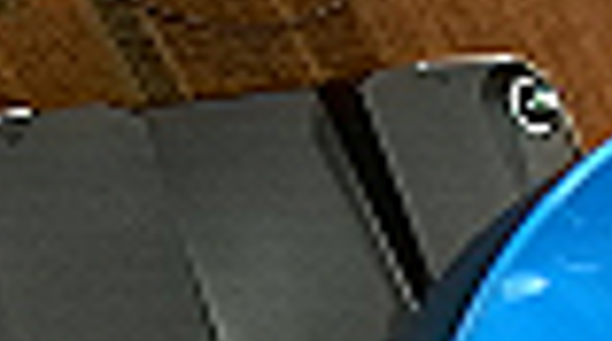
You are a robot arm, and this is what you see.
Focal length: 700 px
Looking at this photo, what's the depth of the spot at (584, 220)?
186 millimeters.
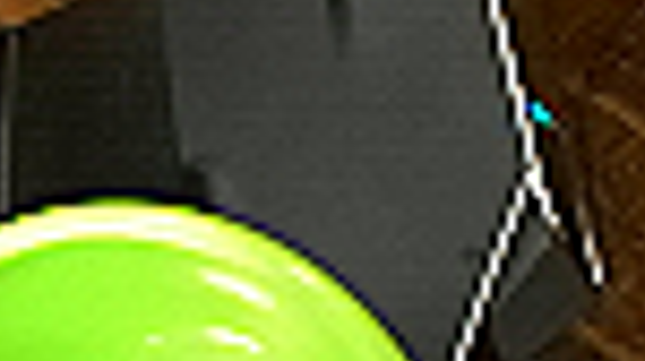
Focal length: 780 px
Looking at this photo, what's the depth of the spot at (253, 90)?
528 millimeters.
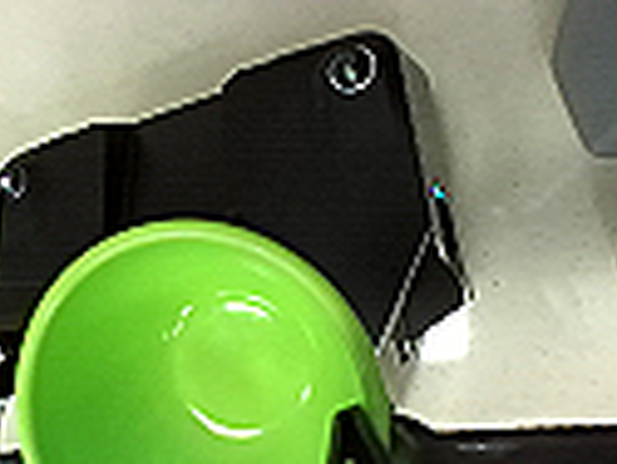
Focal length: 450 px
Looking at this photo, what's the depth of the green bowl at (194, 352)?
181 millimeters.
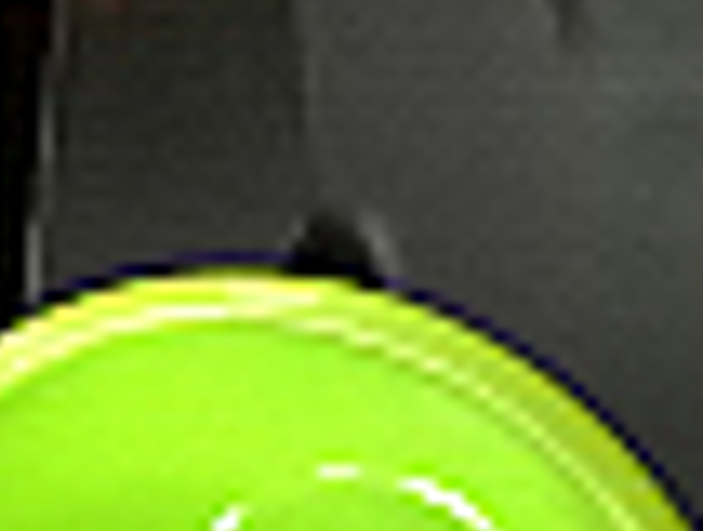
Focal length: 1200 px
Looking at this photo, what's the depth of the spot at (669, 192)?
455 millimeters.
